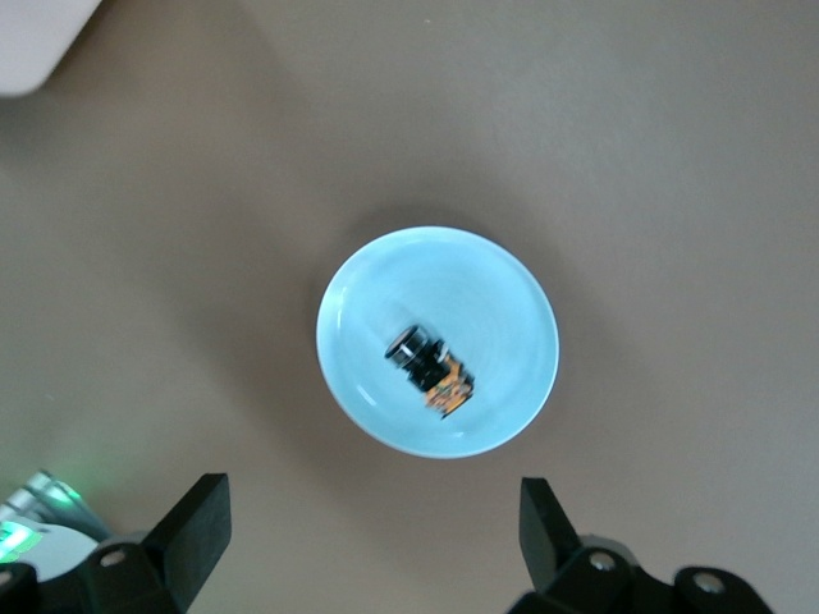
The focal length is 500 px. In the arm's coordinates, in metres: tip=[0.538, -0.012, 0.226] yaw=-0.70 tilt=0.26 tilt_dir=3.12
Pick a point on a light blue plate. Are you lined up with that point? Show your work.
Light blue plate: pixel (444, 280)
Where the gripper would land: (455, 306)
Offset right in the picture ≈ -0.008 m
Offset up in the picture ≈ 0.020 m
Picture right, in the arm's axes = (cos(yaw), sin(yaw)) = (cos(-0.70), sin(-0.70)) = (0.765, -0.644)
Picture up, in the arm's axes = (-sin(yaw), cos(yaw)) = (0.644, 0.765)
Move = offset right × picture right + offset up × picture up = -0.008 × (0.765, -0.644) + 0.020 × (0.644, 0.765) = (0.007, 0.020) m
New position = tip + move = (0.538, -0.012) + (0.007, 0.020) = (0.545, 0.008) m
Length of the move = √(0.007² + 0.020²) = 0.021 m
Lined up (within 0.02 m)? 0.021 ≥ 0.02, so no
